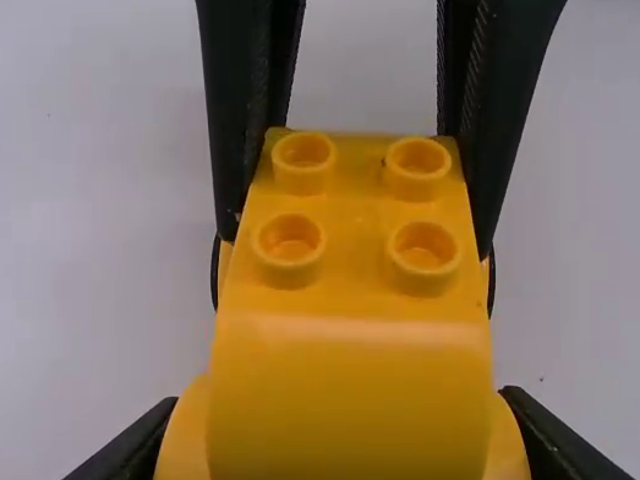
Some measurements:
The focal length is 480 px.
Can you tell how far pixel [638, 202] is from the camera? 6.0 inches
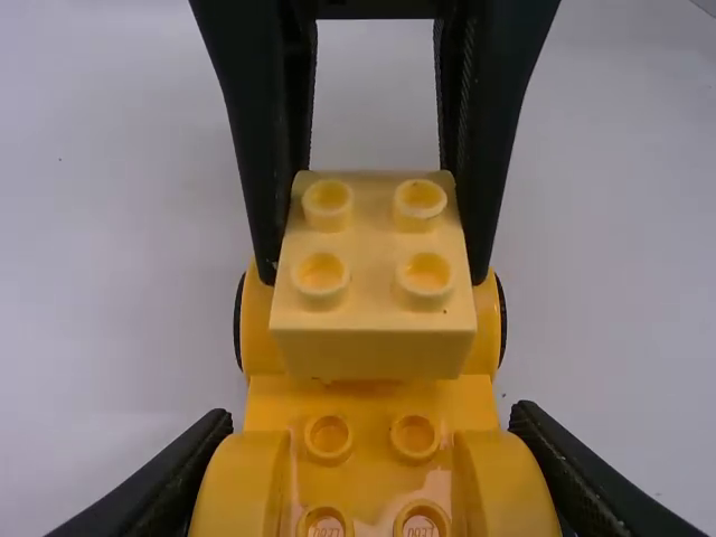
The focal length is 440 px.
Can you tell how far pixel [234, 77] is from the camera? 2.8 inches
